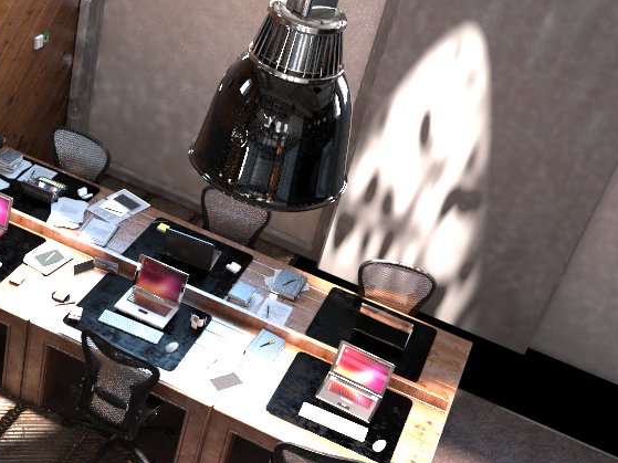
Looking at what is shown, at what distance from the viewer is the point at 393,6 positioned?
25.3ft

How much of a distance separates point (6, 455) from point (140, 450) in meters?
0.90

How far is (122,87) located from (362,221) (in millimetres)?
2570

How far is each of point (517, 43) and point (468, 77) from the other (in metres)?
0.45

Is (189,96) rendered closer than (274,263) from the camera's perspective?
No

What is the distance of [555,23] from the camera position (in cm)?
712

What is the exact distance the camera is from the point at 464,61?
746 centimetres

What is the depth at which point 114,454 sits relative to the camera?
6.64m

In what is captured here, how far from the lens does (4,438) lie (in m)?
6.50

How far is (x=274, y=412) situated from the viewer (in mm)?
6301

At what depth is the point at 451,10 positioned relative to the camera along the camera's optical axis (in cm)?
731

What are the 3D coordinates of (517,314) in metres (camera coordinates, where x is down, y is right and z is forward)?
(0.68, 1.72, 8.34)

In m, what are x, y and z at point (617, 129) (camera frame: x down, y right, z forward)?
(-0.74, 2.22, 7.34)

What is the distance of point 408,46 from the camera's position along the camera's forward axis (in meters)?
7.55

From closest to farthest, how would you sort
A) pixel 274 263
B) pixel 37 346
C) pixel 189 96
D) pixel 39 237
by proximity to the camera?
pixel 37 346 → pixel 39 237 → pixel 274 263 → pixel 189 96

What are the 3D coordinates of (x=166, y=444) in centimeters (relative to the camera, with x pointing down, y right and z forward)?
(149, -100, 682)

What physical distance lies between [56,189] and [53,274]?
3.08 ft

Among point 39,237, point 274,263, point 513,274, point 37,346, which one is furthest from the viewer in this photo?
point 513,274

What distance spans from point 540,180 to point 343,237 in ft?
5.71

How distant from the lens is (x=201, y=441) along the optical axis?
640 centimetres

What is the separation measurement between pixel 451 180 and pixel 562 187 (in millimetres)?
836

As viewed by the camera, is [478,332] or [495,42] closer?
[495,42]

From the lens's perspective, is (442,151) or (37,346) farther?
(442,151)
